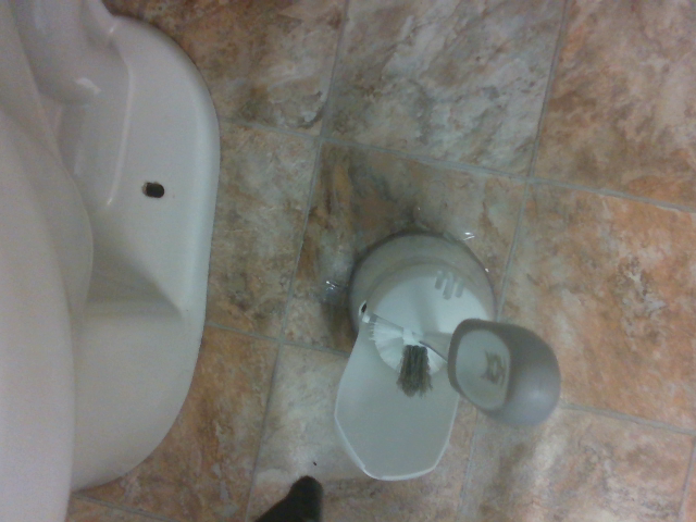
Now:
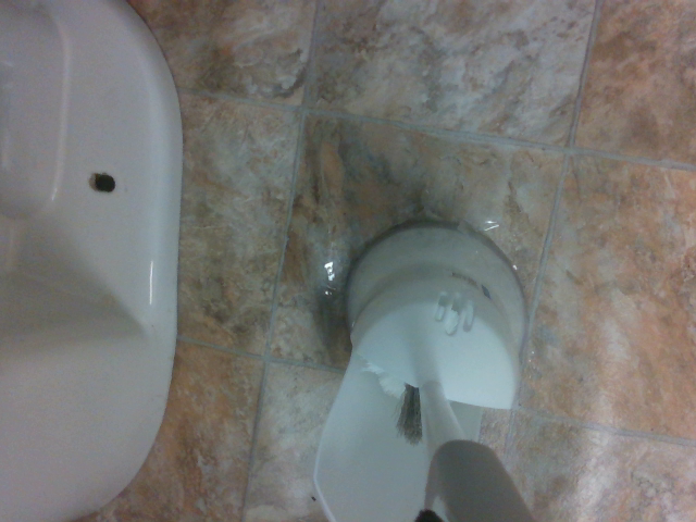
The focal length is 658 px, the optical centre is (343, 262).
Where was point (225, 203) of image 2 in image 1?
[252, 211]
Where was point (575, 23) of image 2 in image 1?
[535, 83]
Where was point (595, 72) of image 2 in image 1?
[549, 120]
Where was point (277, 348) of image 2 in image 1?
[290, 333]
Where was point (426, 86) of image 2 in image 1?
[420, 124]
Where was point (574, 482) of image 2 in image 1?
[532, 448]
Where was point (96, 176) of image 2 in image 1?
[147, 184]
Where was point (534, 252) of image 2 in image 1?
[502, 258]
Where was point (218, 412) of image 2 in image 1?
[236, 388]
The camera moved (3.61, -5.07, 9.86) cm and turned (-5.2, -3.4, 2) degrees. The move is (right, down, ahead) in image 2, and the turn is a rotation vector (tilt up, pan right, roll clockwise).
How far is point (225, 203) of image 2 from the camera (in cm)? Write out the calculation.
Match in image 1: (252, 211)
Lens distortion: small
Corrected for the turn = (252, 211) rotated by (5.2, 3.4, -2) degrees = (288, 153)
Parallax in x = 288 - 225 = 63 px
Pixels from centre = 288 - 343 = -55 px
Depth = (focal length × move right - pixels from centre × move ahead) / parallax = (658 × 3.61 - (-55) × 9.86) / 63 = (2375.38 - (-542.3)) / 63 = 2917.68 / 63 = 46.3 cm
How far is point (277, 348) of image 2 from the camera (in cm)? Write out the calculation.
Match in image 1: (290, 333)
Lens distortion: small
Corrected for the turn = (290, 333) rotated by (5.2, 3.4, -2) degrees = (331, 274)
Parallax in y = 274 - 348 = -74 px
Pixels from centre = 274 - 262 = 12 px
Depth = (focal length × move down - pixels from centre × move ahead) / parallax = (658 × (-5.07) - 12 × 9.86) / (-74) = (-3336.06 - 118.32) / (-74) = -3454.38 / (-74) = 46.7 cm
